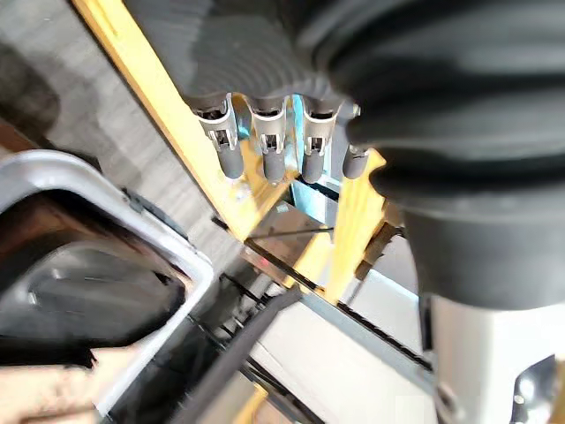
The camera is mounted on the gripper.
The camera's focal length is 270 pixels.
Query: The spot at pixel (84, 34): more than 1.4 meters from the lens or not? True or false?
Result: False.
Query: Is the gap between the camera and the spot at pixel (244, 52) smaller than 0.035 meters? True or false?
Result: False.
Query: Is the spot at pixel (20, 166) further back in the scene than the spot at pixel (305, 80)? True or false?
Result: True.
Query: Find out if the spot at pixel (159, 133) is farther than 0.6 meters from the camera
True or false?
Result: True.
